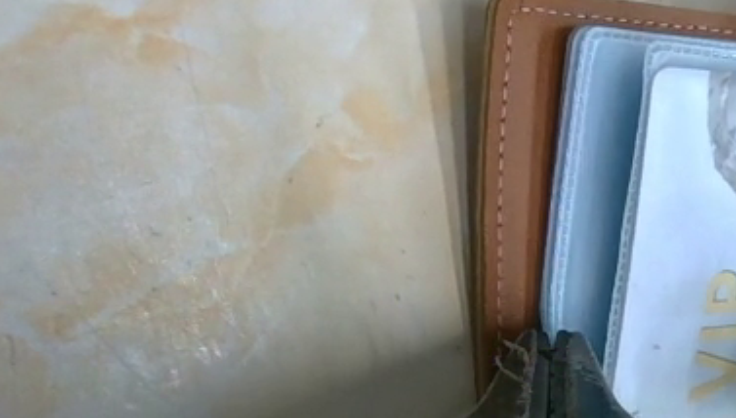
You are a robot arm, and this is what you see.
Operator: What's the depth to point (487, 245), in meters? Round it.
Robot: 0.14 m.
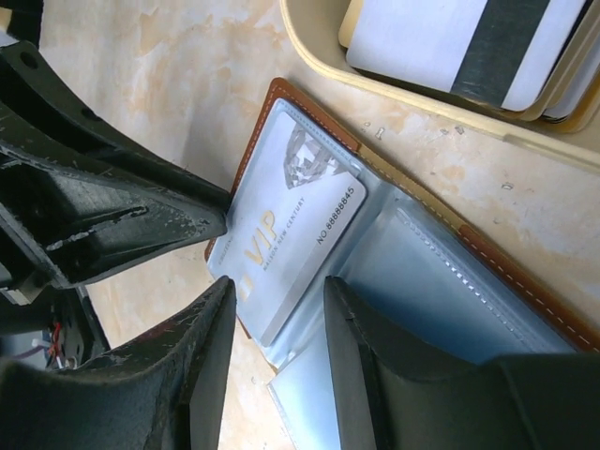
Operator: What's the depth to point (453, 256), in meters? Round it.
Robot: 0.11 m.
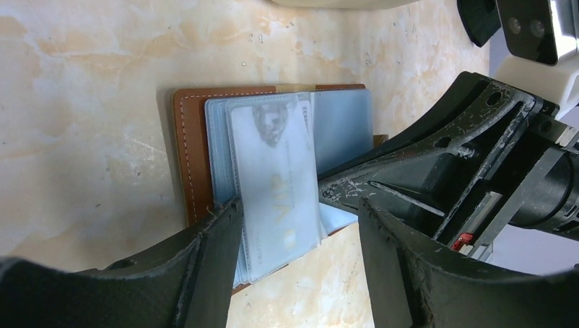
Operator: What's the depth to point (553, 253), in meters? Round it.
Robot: 0.61 m.
